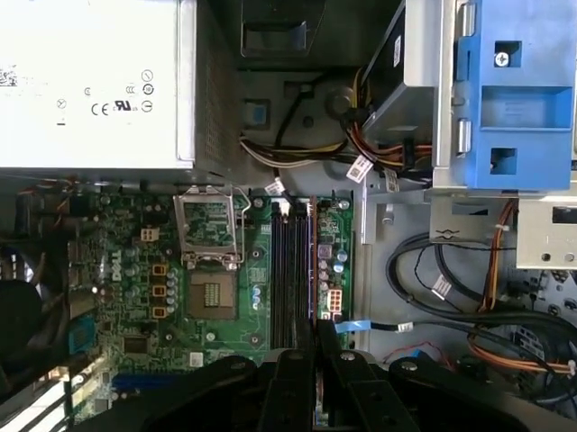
<question>Could you tell me the width of the processor socket at (212, 292)? Report lengths in centimetres. Round it. Answer in JSON.</question>
<answer>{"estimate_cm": 4}</answer>
<question>Is the processor socket at (212, 292) or is the blue drive cage at (515, 90) the farther one from the camera? Answer in JSON.</question>
<answer>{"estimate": "processor socket"}</answer>
<question>Please determine how far apart the processor socket at (212, 292) and the blue drive cage at (515, 90) are. Report lengths in centimetres. Round it. Answer in JSON.</question>
<answer>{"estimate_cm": 25}</answer>
